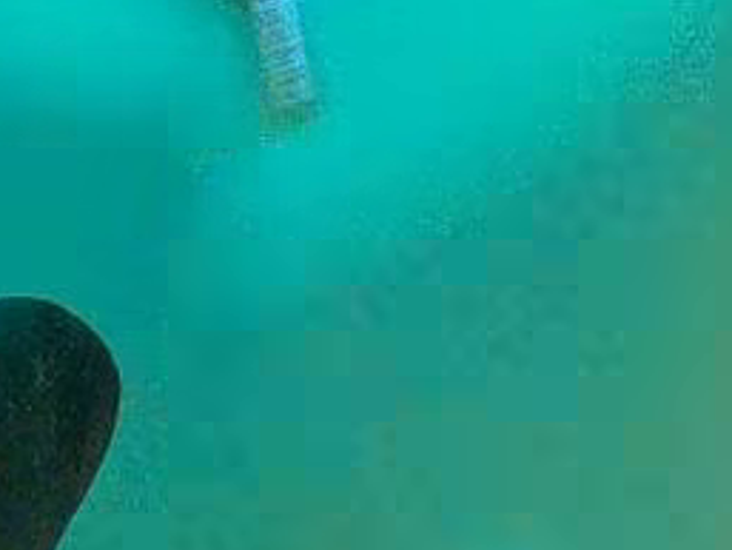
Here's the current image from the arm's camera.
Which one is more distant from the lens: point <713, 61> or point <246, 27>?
point <713, 61>
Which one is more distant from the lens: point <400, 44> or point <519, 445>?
point <519, 445>
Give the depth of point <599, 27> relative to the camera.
20.6 centimeters
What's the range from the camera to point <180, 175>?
18.6 centimeters
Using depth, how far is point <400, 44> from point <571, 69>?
3.5 centimeters
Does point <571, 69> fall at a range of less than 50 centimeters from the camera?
yes
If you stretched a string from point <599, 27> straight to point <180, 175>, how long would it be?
7.9 centimeters
